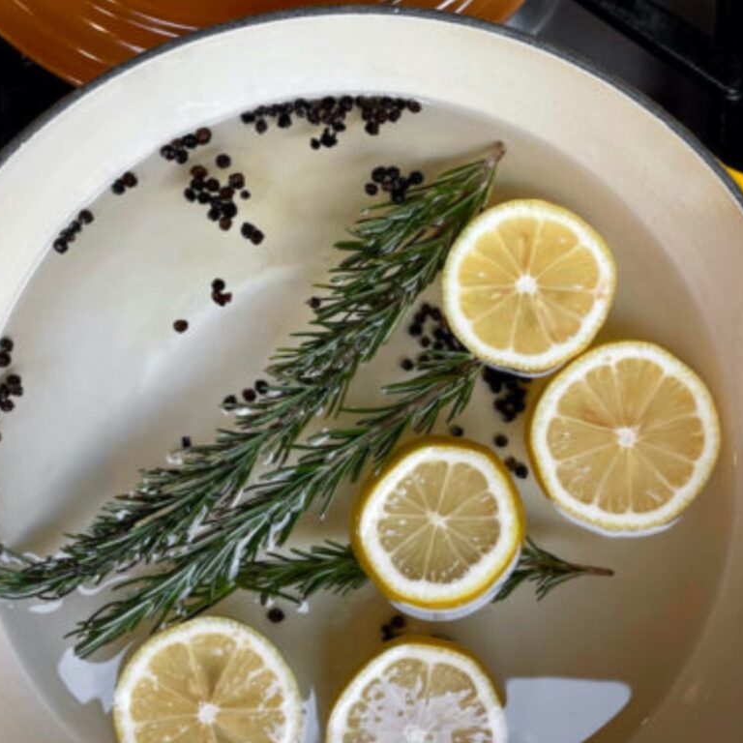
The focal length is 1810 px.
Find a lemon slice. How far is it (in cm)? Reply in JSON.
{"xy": [624, 438], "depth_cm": 55.5}
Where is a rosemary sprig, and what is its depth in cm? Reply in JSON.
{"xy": [290, 400], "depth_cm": 55.4}
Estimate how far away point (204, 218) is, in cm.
57.2
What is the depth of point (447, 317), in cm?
55.4
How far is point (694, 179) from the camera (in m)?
0.55
